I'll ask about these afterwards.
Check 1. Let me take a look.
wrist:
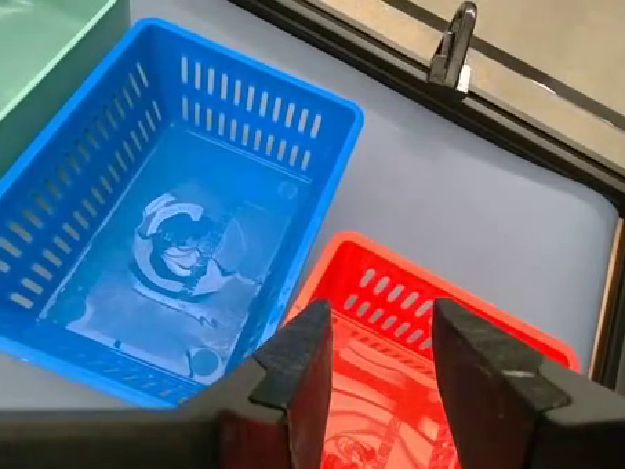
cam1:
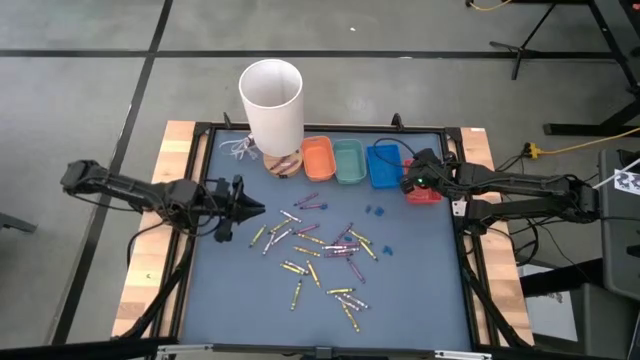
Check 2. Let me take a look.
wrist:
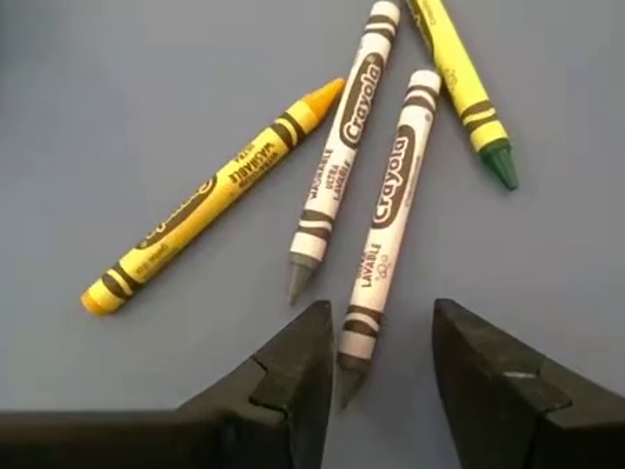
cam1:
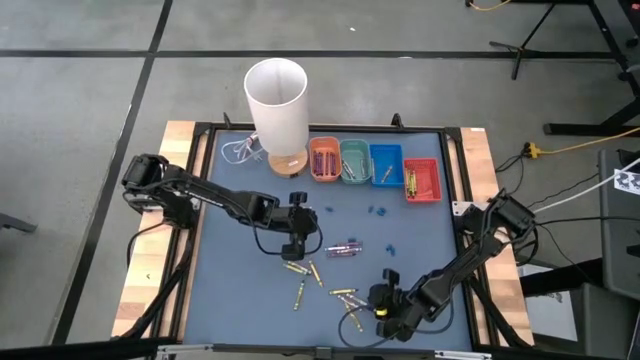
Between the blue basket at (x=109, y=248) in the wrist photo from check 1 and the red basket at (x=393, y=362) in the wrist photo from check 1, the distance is 15 cm.
